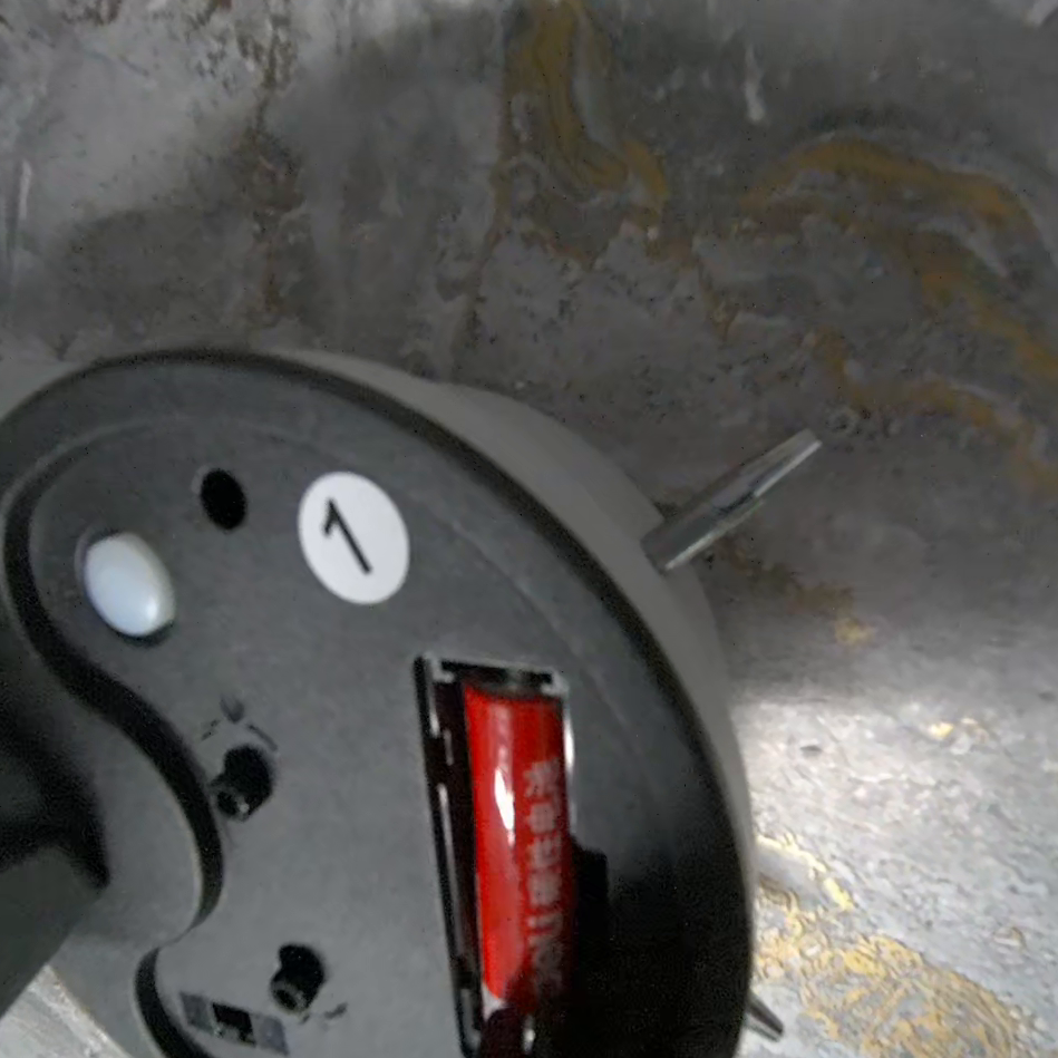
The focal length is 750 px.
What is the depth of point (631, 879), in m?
0.081
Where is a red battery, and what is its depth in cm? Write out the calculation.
Location: (514, 717)
Opposite edges: (474, 848), (570, 841)
Size in the image = sqrt((570 - 474)^2 + (848 - 841)^2) = 96 px
Physical size ≈ 1.1 cm
Depth = focal length * physical size / size in the image = 750 * 1.1 / 96 = 8.6 cm
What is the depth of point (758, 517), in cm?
11.3
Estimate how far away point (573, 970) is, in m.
0.089
